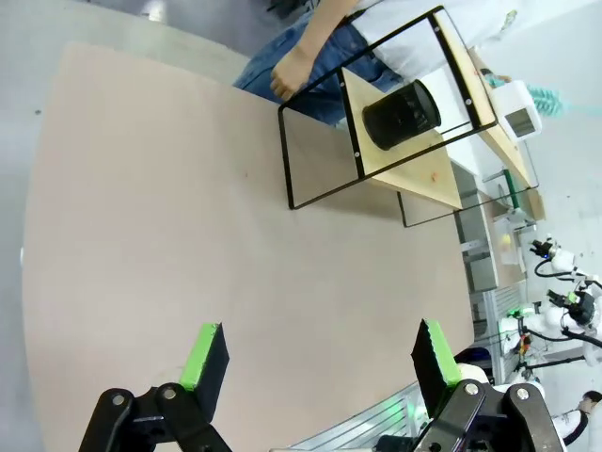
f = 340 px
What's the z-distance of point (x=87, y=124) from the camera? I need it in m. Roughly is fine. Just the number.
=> 0.37
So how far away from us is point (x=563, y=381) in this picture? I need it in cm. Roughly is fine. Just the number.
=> 264
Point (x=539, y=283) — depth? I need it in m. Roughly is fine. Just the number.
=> 2.76
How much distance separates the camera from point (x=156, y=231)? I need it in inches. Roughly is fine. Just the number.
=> 16
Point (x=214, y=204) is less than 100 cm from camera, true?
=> Yes
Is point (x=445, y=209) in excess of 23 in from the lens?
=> Yes
